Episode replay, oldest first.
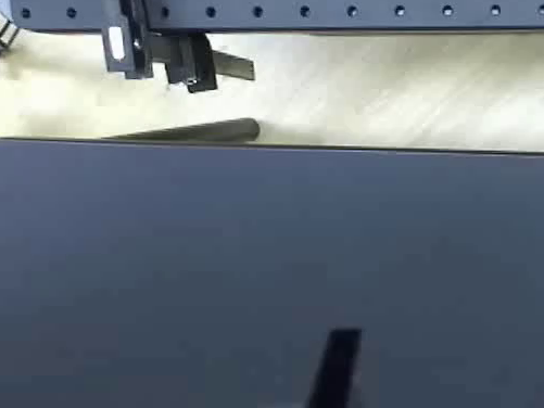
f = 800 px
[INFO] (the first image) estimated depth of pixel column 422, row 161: 557 mm
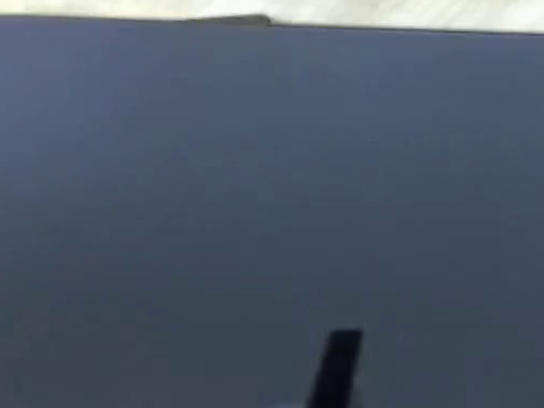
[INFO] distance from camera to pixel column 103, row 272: 649 mm
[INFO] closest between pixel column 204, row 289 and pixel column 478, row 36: Pixel column 478, row 36
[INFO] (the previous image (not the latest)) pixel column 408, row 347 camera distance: 579 mm
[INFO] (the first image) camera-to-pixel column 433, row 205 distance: 559 mm
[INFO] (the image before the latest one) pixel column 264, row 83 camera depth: 1285 mm
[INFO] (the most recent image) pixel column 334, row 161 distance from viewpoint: 578 mm
